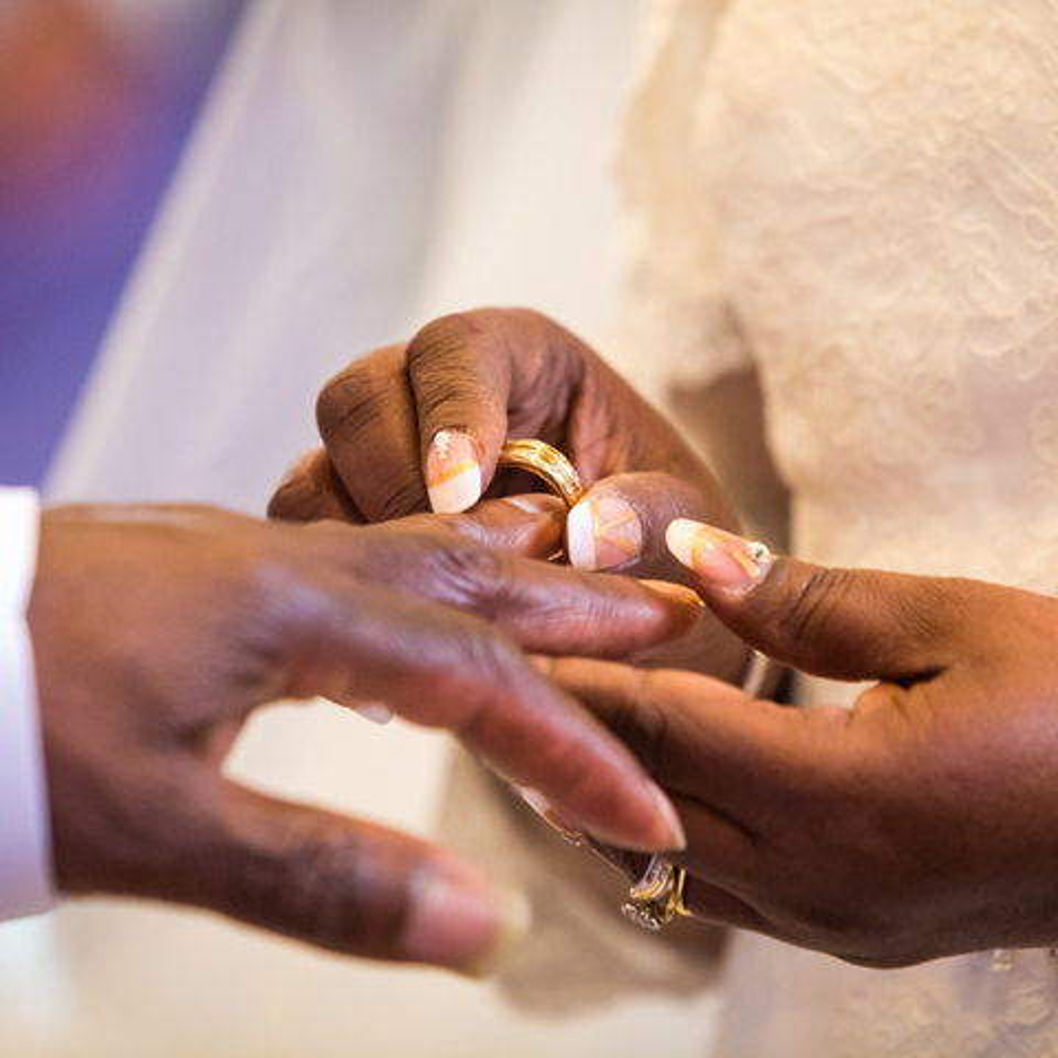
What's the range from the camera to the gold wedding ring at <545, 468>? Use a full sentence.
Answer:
Seen from the camera, the gold wedding ring at <545, 468> lies at a depth of 12.1 inches.
